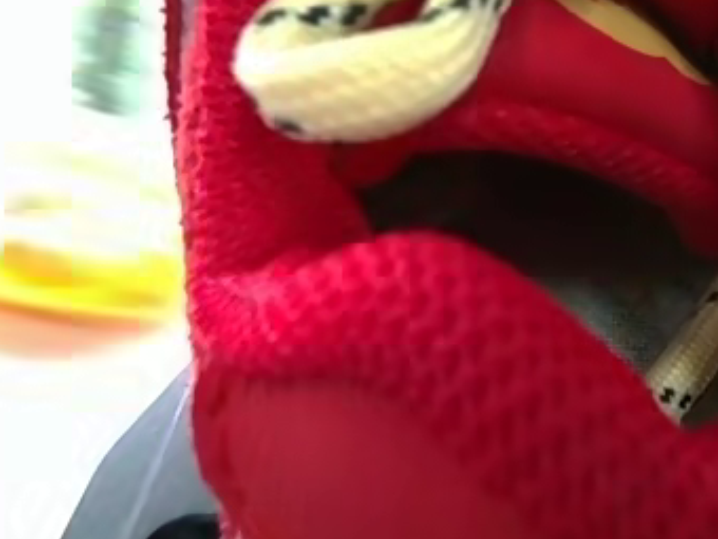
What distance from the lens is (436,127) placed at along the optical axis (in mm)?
60

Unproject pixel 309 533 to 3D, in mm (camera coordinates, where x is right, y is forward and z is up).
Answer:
(-4, 65, -20)

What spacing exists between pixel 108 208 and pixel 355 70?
0.416 meters

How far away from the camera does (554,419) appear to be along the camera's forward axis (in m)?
0.057

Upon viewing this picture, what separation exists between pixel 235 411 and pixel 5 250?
0.383 meters

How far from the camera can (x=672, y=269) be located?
0.243 ft

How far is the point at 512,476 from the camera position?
0.057 m

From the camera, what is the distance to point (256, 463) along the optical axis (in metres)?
0.066

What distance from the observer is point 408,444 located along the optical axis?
5.9 cm

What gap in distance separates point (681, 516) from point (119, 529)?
0.044m

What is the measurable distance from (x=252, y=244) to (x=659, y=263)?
0.038 m

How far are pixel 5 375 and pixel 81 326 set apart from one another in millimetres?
45

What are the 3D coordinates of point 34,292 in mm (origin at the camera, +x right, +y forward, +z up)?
(-148, 405, -10)

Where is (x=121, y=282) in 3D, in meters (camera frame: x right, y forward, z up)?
(-0.112, 0.416, -0.006)

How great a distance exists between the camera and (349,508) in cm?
6.3

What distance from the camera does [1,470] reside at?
1.048 feet

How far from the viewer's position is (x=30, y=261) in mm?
413
